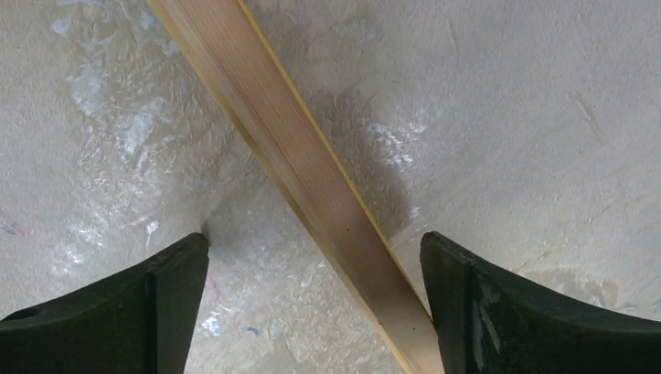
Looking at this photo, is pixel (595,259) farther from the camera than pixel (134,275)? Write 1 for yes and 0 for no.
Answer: 1
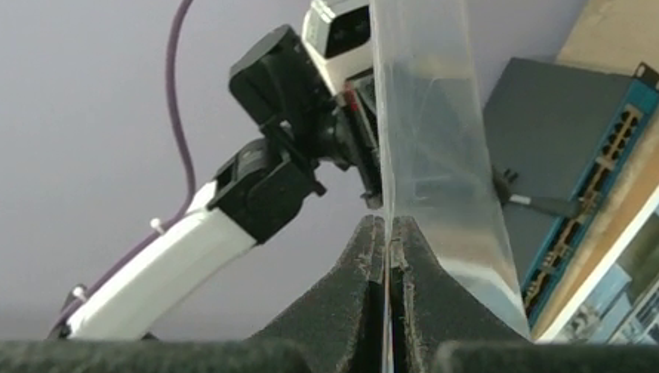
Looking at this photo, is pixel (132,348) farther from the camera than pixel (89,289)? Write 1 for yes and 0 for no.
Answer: 0
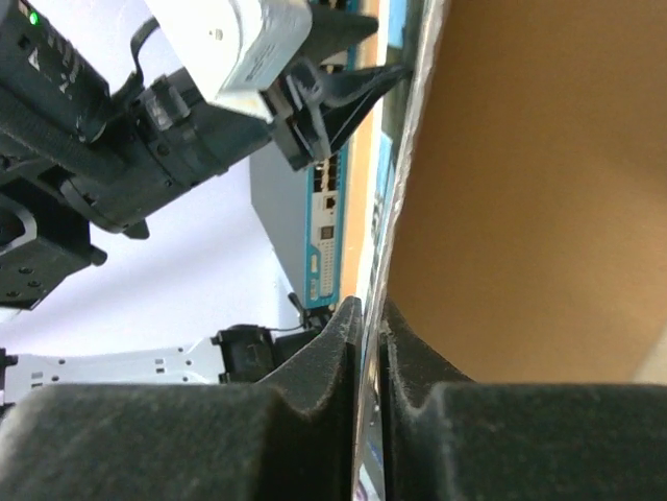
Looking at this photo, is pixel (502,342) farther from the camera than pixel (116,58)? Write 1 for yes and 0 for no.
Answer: 0
